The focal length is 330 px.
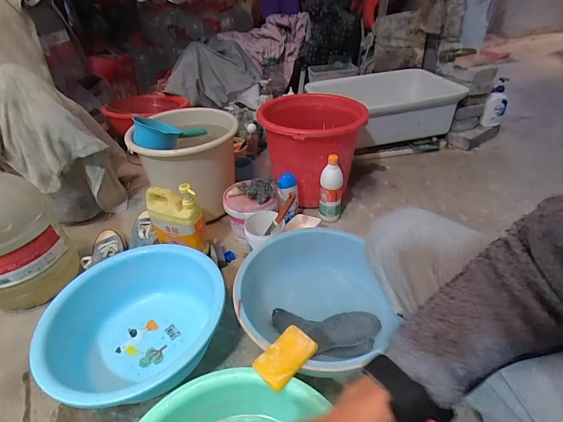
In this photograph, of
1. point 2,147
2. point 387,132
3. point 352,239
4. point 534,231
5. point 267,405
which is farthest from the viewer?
point 387,132

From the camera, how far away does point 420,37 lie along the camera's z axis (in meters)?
1.53

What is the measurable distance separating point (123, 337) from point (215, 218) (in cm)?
43.6

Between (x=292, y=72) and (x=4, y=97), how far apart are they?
4.210 ft

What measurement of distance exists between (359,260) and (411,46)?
1239mm

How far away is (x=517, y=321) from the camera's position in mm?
284

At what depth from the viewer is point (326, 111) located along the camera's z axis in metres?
1.16

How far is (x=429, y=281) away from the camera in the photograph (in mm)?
365

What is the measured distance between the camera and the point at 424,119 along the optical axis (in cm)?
135.7

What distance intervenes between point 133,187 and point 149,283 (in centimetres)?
64.5

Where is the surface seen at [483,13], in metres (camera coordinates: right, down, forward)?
(0.930, -0.912, 1.533)

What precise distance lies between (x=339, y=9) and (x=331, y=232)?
1.35 m

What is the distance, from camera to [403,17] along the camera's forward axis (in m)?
1.54

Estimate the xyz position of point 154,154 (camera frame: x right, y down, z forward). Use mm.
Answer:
(-341, -150, 863)

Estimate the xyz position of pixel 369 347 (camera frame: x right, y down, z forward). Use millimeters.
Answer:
(182, 282, 680)

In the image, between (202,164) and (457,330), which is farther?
(202,164)

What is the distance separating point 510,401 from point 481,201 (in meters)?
0.92

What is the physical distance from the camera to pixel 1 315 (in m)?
0.81

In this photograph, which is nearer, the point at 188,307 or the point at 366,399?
the point at 366,399

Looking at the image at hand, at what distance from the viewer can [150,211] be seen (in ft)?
2.80

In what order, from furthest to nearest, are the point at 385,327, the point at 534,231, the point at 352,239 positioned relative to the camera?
the point at 352,239
the point at 385,327
the point at 534,231

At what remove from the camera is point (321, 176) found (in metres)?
0.97

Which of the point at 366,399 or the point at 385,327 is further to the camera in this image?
the point at 385,327
